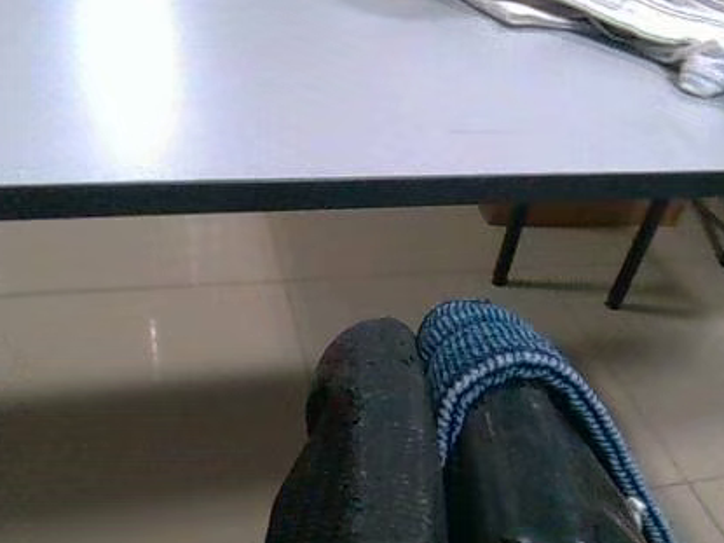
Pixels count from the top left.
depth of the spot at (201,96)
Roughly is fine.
The camera is 33 cm from the spot at (201,96).

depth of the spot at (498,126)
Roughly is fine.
The camera is 35 cm from the spot at (498,126).

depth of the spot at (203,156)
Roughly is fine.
The camera is 29 cm from the spot at (203,156).

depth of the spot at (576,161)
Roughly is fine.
The camera is 33 cm from the spot at (576,161).

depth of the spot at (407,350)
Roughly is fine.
The camera is 8 cm from the spot at (407,350).

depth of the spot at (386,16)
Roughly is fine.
The camera is 45 cm from the spot at (386,16).

